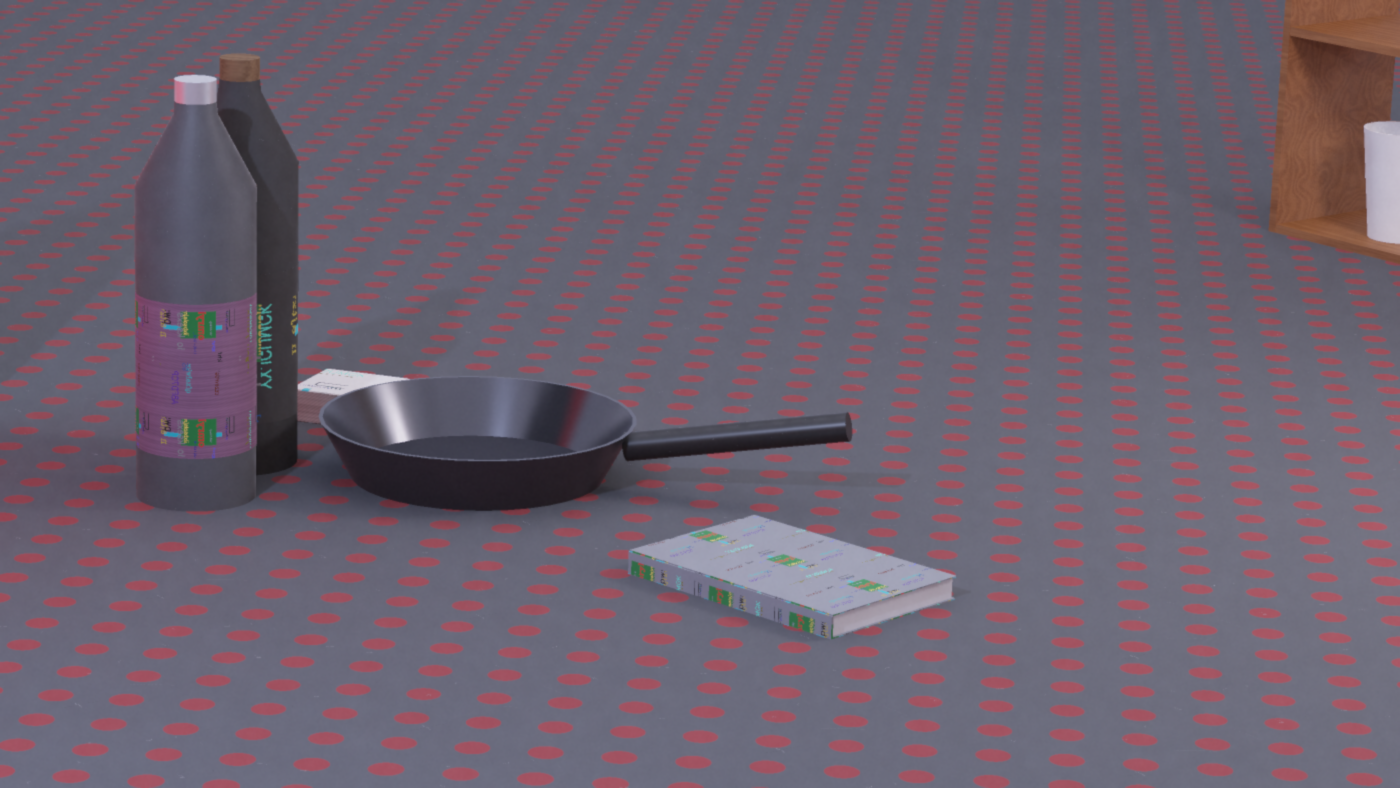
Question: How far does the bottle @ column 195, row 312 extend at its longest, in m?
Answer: 0.32 meters, roughly.

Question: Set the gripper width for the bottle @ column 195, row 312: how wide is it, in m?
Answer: 0.09 meters, roughly.

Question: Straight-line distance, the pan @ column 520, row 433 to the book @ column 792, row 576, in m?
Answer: Best guess: 0.43 meters.

